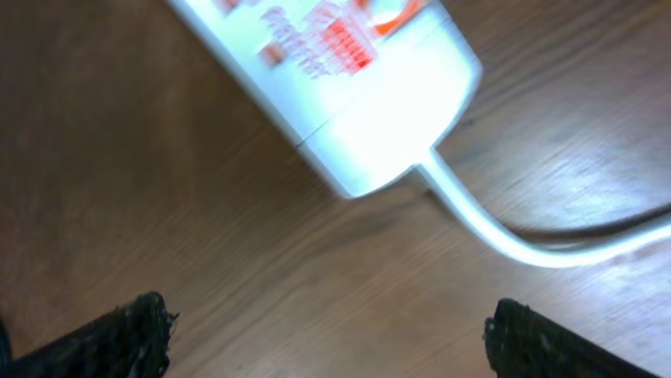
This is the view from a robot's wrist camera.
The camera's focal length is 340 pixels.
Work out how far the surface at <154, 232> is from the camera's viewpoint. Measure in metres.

0.160 m

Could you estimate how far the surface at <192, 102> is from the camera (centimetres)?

14.4 cm

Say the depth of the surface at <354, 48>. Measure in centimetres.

11.1 cm

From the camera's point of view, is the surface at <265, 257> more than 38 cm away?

no

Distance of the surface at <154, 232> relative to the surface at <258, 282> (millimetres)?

55 mm

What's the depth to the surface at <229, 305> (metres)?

0.170 m

